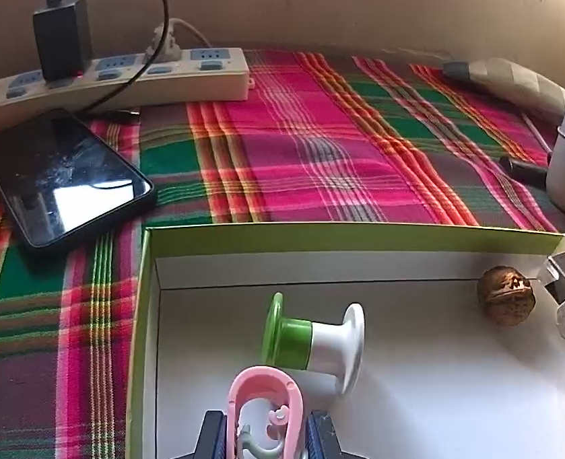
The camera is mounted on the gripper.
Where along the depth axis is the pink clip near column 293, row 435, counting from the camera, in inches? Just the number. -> 4.0
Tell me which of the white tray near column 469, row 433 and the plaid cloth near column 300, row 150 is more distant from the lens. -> plaid cloth
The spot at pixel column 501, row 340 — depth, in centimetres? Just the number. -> 17.0
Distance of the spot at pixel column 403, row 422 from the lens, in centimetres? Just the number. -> 13.7
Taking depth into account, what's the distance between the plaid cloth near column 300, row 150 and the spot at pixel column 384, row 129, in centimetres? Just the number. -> 9.2
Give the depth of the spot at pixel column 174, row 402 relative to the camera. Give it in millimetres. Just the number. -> 134
